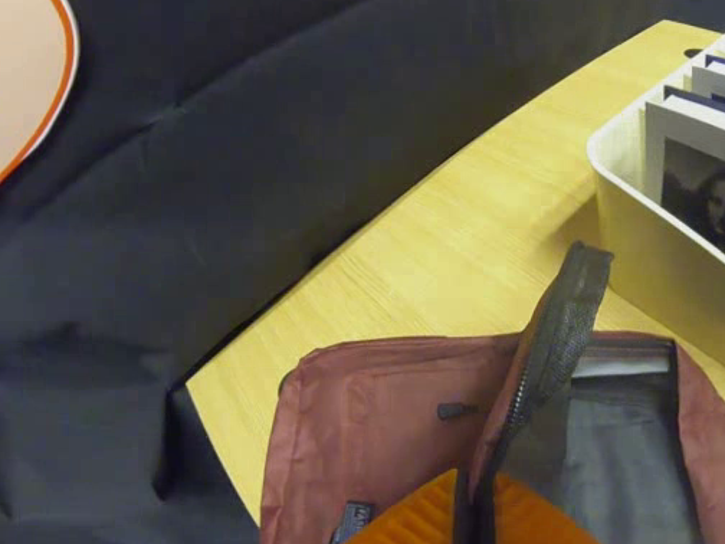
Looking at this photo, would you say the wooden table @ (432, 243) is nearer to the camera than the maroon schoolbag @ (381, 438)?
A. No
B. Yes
A.
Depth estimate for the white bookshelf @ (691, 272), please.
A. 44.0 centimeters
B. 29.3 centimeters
B.
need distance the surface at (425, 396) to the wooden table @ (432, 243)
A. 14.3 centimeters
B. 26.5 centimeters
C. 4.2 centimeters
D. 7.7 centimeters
B.
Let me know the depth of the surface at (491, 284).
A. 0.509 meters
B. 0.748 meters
A.
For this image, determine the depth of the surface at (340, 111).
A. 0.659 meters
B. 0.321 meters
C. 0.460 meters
C.
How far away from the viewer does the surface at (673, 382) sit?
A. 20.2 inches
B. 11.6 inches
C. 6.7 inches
B.
